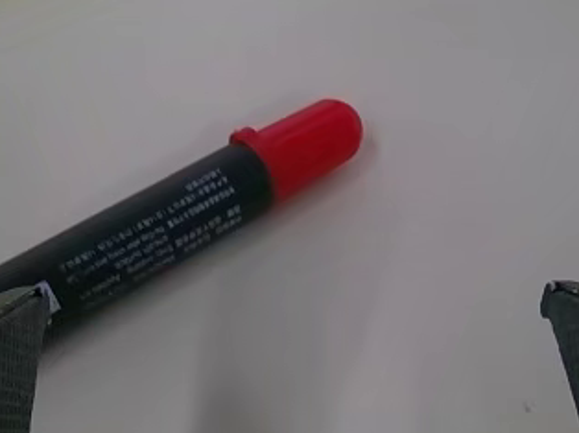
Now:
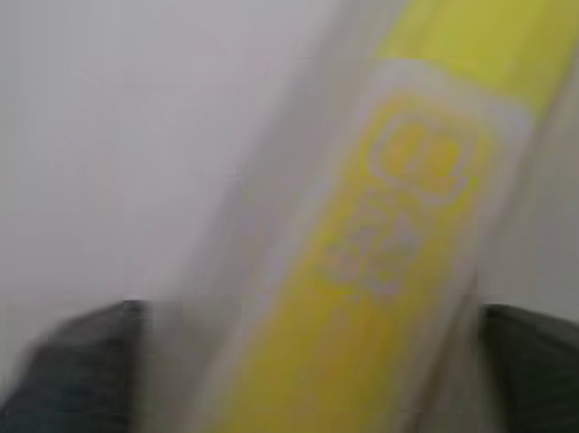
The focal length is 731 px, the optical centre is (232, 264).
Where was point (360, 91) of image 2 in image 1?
out of view
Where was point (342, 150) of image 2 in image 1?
out of view
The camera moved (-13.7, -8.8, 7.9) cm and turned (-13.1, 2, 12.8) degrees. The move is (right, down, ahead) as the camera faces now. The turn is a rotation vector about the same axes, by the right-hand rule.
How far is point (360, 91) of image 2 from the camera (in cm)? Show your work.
Same point in image 1: out of view, so can't triangulate
Estimated depth: about 11.8 cm
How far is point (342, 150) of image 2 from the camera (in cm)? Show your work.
Same point in image 1: out of view, so can't triangulate
Estimated depth: about 9.6 cm
